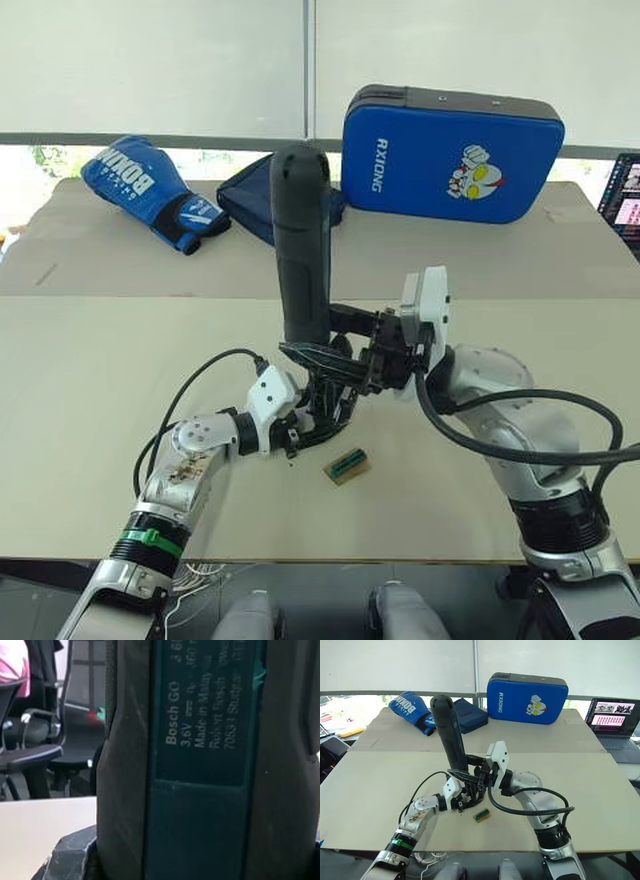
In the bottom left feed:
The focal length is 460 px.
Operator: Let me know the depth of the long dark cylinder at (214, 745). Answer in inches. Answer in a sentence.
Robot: The camera is separated from the long dark cylinder at (214, 745) by 2.5in.
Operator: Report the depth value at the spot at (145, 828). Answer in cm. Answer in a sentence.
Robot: The estimated depth of the spot at (145, 828) from the camera is 6.8cm.
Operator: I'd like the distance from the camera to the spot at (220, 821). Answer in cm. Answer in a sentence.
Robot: The spot at (220, 821) sits 6.5cm from the camera.
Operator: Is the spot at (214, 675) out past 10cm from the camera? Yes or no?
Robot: No.
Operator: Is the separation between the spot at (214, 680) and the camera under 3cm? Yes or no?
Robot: No.
